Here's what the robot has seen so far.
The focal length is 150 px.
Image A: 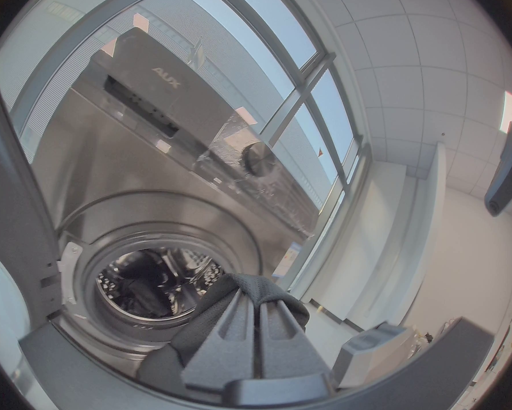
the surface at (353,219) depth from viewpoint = 2.2 m
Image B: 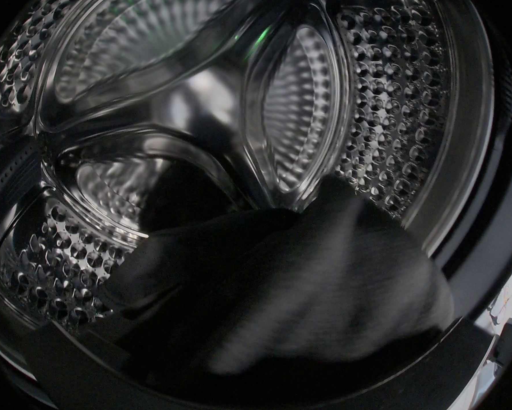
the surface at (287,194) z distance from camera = 0.3 m
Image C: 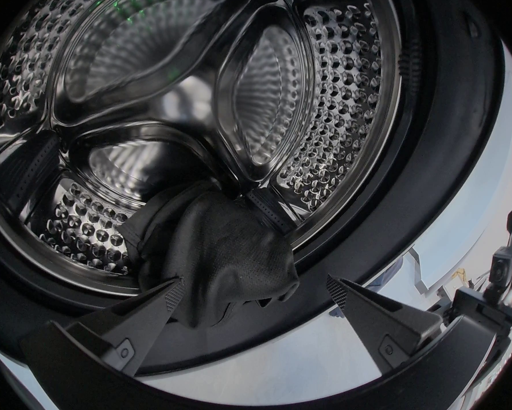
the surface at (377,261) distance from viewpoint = 0.1 m
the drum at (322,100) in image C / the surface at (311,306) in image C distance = 0.4 m
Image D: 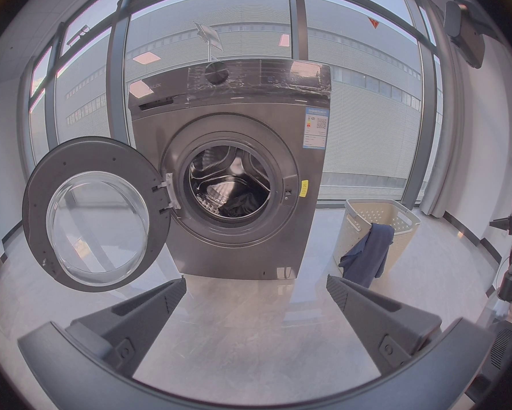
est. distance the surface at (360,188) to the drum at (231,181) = 1.3 m
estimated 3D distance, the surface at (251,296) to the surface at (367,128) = 1.5 m
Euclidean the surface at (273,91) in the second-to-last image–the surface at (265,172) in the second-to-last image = 0.2 m
